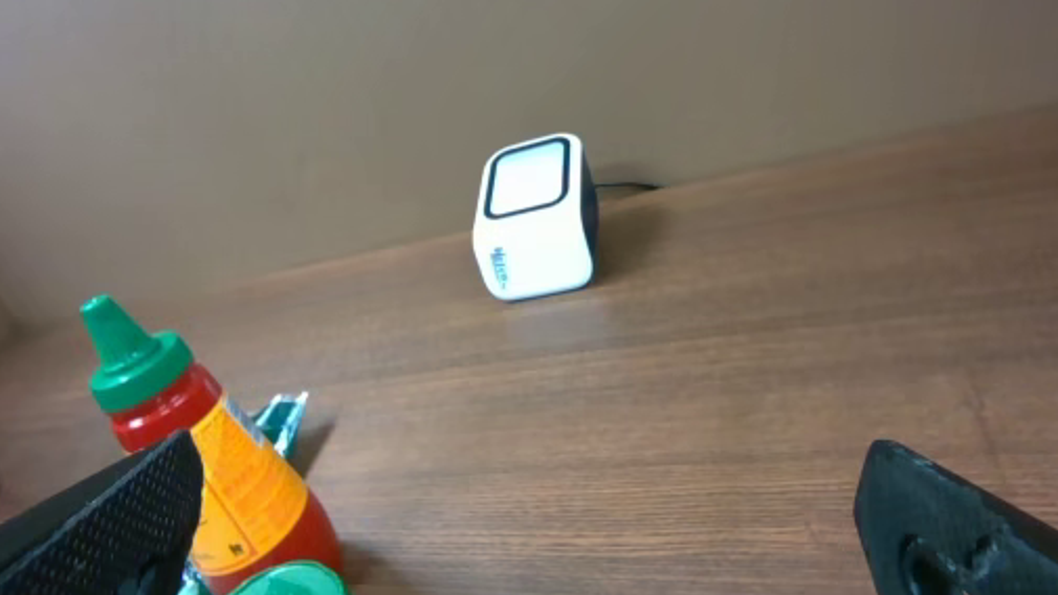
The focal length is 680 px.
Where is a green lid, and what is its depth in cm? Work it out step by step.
Pixel: (143, 359)
Edges: (93, 301), (154, 393)
Apparent size = √((154 − 93)² + (393 − 301)²) = 110 px
Real size ≈ 4.6 cm
Depth = focal length × real size ÷ apparent size = 680 × 4.6 ÷ 110 = 28.4 cm
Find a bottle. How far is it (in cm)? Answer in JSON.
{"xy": [265, 529], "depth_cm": 30.9}
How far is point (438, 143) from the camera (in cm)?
66.8
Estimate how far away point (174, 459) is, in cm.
8.8
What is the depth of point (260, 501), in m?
0.309
